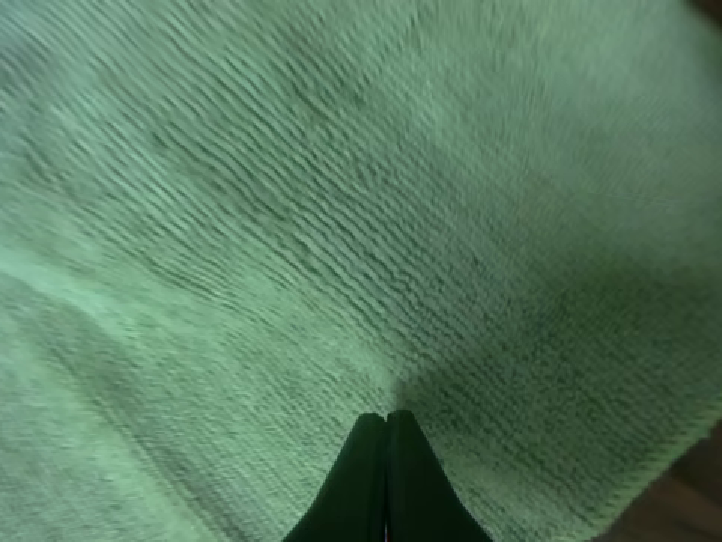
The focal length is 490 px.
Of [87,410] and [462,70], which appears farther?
[87,410]

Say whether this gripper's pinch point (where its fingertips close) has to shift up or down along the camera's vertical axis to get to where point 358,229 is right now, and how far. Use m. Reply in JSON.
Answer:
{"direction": "up", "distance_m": 0.044}

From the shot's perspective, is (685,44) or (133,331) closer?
(685,44)

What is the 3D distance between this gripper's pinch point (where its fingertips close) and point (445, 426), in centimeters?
1.9

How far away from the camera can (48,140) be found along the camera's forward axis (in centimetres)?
12.4

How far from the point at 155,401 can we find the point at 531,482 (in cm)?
9.1

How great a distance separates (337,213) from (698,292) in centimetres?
7.8

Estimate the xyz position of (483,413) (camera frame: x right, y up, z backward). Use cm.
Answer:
(2.7, -3.1, -10.5)

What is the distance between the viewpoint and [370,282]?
0.109m

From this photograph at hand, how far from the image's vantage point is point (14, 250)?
0.128 m

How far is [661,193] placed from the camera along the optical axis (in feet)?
0.323

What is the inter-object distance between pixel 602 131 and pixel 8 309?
0.153 m

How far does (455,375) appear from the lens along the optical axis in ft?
0.349

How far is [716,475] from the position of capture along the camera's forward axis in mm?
100

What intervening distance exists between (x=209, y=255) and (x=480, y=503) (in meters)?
0.083

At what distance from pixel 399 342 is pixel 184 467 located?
0.063m

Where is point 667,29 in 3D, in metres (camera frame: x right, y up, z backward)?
(0.063, 0.050, -0.097)

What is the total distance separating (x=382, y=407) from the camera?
0.110 m

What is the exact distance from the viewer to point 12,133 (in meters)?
0.127

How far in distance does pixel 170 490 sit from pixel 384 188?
3.57 inches

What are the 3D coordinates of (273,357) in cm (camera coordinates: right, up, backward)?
(-2.0, -2.0, -11.5)

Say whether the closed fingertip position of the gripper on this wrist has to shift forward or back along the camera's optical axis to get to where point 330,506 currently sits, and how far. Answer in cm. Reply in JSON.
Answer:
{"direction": "back", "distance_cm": 3.4}

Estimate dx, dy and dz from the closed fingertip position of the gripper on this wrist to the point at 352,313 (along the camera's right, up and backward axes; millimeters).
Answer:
(-5, 25, -15)

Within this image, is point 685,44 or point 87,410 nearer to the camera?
point 685,44

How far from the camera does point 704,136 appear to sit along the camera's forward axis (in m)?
0.097
